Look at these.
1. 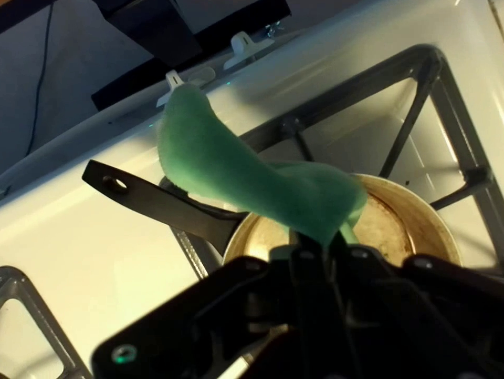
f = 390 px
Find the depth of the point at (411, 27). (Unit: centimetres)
Approx. 30.7cm.
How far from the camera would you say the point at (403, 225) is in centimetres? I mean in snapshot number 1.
Approx. 30.1cm.
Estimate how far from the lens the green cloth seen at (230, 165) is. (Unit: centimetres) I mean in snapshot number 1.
Approx. 15.2cm.
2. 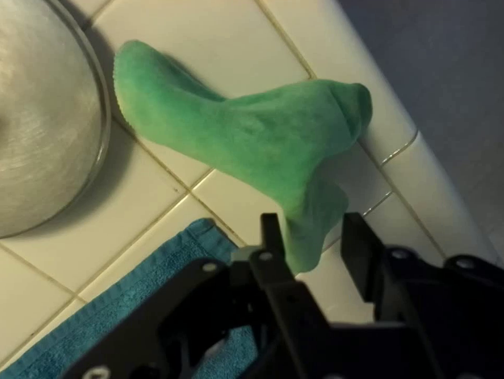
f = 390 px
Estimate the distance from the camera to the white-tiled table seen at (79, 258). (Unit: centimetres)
Approx. 26.4cm.
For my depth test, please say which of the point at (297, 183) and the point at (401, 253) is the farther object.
The point at (297, 183).
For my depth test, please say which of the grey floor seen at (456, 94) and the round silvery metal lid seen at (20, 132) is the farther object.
The grey floor.
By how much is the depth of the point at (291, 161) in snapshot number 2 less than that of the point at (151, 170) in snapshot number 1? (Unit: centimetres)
16.5cm.
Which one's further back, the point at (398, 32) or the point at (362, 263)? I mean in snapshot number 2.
The point at (398, 32).
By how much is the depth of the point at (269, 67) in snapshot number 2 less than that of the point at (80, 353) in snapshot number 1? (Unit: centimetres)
12.5cm.
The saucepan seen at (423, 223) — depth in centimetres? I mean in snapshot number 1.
Approx. 27.3cm.
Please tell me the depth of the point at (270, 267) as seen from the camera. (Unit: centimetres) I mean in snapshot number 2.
Approx. 12.1cm.
